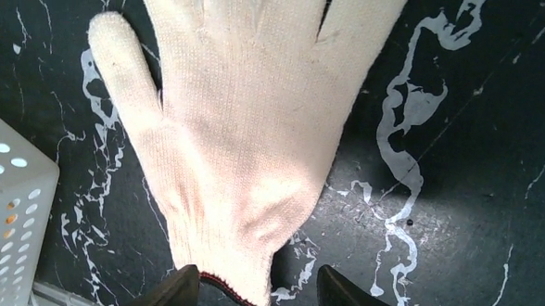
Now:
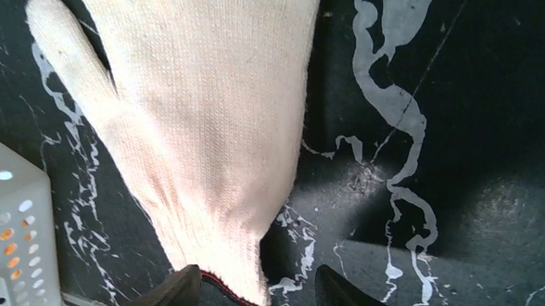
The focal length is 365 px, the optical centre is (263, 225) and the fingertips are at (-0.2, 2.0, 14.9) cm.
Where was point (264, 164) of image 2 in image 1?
[288, 191]
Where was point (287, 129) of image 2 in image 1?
[317, 167]
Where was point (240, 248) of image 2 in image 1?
[255, 256]
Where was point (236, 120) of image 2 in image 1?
[272, 151]
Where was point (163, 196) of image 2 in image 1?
[186, 203]
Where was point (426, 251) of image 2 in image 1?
[405, 277]
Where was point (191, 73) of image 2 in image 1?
[242, 108]
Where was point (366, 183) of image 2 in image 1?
[369, 219]
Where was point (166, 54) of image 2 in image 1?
[222, 88]
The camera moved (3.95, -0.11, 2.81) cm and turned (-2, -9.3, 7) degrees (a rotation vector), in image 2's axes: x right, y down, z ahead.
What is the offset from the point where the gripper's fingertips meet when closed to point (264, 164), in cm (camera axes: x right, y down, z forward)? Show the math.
Same point in image 1: (288, 191)
Lens distortion: small
Without the rotation = (288, 191) rotated by (2, 9.3, -7) degrees = (344, 171)
Shift in x = 344 − 264 = 80 px
Pixels from centre = 344 − 263 = 81 px
Depth = (focal length × move right − pixels from centre × move ahead) ÷ shift = (365 × 3.95 − 81 × 2.81) ÷ 80 = (1441.75 − 227.61) ÷ 80 = 1214.14 ÷ 80 = 15.2 cm
Right of the camera = (x − centre x) × depth ÷ focal length = (264 − 263) × 15.2 ÷ 365 = 0.0 cm
Down from the camera = (y − centre y) × depth ÷ focal length = (164 − 225) × 15.2 ÷ 365 = -2.5 cm
From the fingertips = (right, down, depth) − fingertips = (0.0, -2.5, 15.2) − (-0.2, 2.0, 14.9) = (0.2, -4.5, 0.3) cm
If I closed now, would that point be between the fingertips? no
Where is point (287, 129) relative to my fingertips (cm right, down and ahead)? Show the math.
Same point in image 1: (317, 167)
Lens distortion: small
Without the rotation = (317, 167) rotated by (2, 9.3, -7) degrees = (371, 141)
Shift in x = 371 − 287 = 84 px
Pixels from centre = 371 − 263 = 108 px
Depth = (focal length × move right − pixels from centre × move ahead) ÷ shift = (365 × 3.95 − 108 × 2.81) ÷ 84 = (1441.75 − 303.48) ÷ 84 = 1138.27 ÷ 84 = 13.6 cm
Right of the camera = (x − centre x) × depth ÷ focal length = (287 − 263) × 13.6 ÷ 365 = 0.9 cm
Down from the camera = (y − centre y) × depth ÷ focal length = (129 − 225) × 13.6 ÷ 365 = -3.6 cm
From the fingertips = (right, down, depth) − fingertips = (0.9, -3.6, 13.6) − (-0.2, 2.0, 14.9) = (1.1, -5.6, -1.3) cm
If I closed now, would that point be between the fingertips? no
